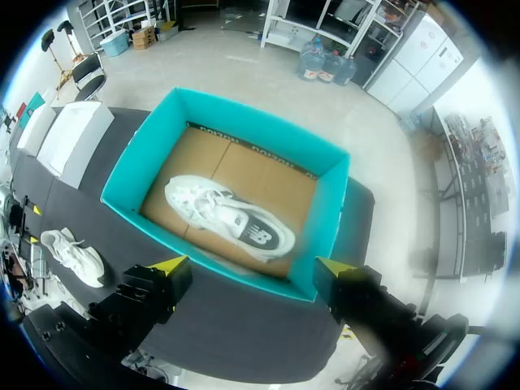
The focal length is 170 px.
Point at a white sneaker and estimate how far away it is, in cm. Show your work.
Location: (208, 206)
Endpoints: (220, 235), (238, 198)
Size in the image = √((238 − 220)² + (235 − 198)²) = 41 px
Physical size ≈ 7.5 cm
Depth = focal length × physical size ÷ size in the image = 170 × 7.5 ÷ 41 = 31.1 cm
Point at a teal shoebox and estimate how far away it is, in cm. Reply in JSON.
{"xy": [253, 126], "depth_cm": 34.9}
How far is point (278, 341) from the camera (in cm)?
32.1
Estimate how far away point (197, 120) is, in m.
0.401
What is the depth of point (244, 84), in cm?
150.3
